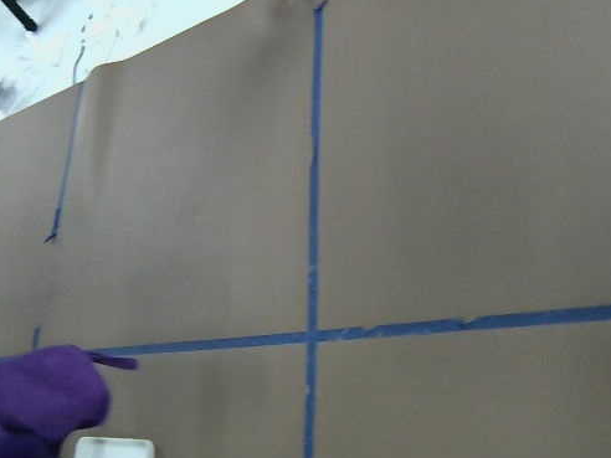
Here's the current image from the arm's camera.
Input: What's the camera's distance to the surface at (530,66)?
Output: 464 mm.
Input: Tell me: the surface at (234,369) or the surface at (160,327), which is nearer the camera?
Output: The surface at (234,369).
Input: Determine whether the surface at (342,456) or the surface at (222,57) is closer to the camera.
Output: The surface at (342,456).
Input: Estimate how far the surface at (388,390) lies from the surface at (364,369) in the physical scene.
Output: 26 mm.
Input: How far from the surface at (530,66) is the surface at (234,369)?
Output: 361 mm.
